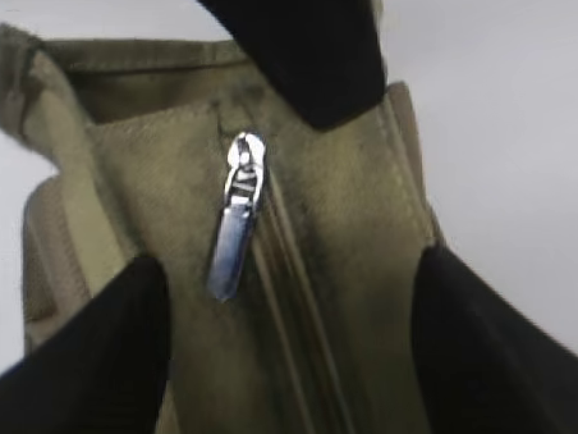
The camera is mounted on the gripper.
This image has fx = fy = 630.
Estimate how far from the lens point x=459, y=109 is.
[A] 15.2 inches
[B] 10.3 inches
[A]

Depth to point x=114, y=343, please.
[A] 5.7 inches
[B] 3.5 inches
[B]

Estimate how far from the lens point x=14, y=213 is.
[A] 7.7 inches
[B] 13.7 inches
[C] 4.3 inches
[B]

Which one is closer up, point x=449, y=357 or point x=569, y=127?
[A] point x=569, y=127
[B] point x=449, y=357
[B]

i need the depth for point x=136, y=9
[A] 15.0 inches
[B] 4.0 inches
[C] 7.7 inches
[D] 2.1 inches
[A]

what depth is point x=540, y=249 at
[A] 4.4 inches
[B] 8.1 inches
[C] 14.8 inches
[C]

